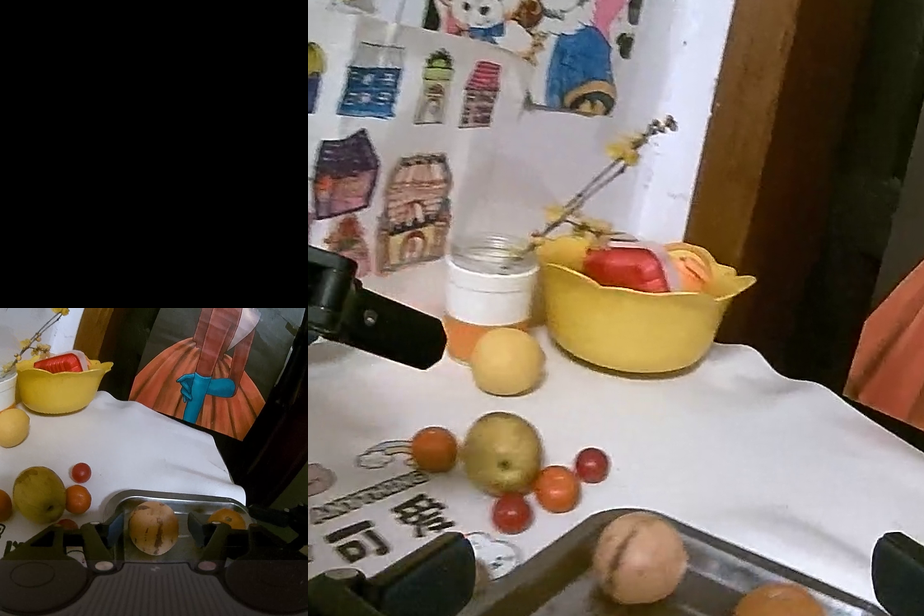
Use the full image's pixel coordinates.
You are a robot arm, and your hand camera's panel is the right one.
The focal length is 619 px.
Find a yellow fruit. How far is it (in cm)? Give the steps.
Location: (508, 361)
Endpoints: (468, 362), (544, 362)
Size in pixels = 544 - 468 = 76 px
Physical size ≈ 6.3 cm
Distance = focal length × physical size / size in pixels = 619 × 6.3 / 76 = 51.3 cm
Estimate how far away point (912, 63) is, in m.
0.694
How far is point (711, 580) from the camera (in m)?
0.348
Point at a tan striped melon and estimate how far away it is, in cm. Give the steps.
Location: (638, 559)
Endpoints: (591, 559), (687, 559)
Size in pixels = 687 - 591 = 96 px
Physical size ≈ 5.1 cm
Distance = focal length × physical size / size in pixels = 619 × 5.1 / 96 = 32.9 cm
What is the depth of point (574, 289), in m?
0.524
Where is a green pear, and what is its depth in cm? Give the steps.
Location: (502, 453)
Endpoints: (484, 491), (520, 416)
Size in pixels = √((520 - 484)² + (491 - 416)²) = 83 px
Physical size ≈ 5.1 cm
Distance = focal length × physical size / size in pixels = 619 × 5.1 / 83 = 38.0 cm
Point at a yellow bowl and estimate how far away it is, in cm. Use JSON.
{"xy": [632, 323], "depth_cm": 53.3}
